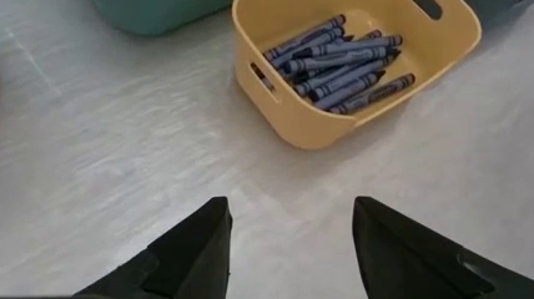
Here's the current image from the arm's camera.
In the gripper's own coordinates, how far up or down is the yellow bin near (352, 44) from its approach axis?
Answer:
up: 0.025 m
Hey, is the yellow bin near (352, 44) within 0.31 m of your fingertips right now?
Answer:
yes
